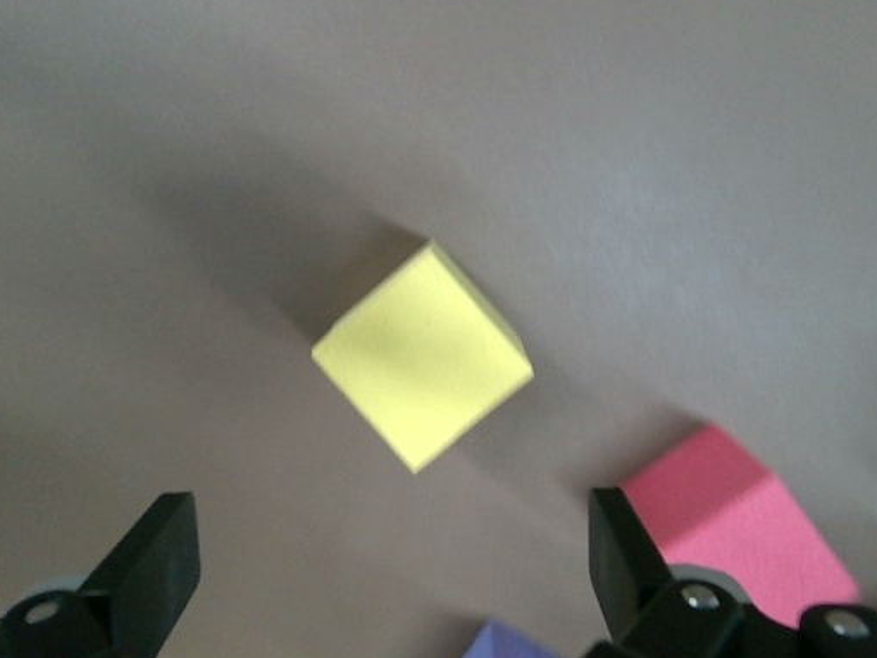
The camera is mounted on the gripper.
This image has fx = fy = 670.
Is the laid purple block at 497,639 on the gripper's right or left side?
Right.
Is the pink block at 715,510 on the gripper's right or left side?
Right.
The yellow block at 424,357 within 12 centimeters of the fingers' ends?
Yes.
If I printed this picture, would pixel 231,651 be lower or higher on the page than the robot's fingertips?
Lower.
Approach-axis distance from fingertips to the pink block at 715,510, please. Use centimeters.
About 8.4 centimeters.
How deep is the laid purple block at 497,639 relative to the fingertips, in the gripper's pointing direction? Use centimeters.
About 12.6 centimeters.
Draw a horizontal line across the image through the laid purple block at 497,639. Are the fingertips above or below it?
Above.
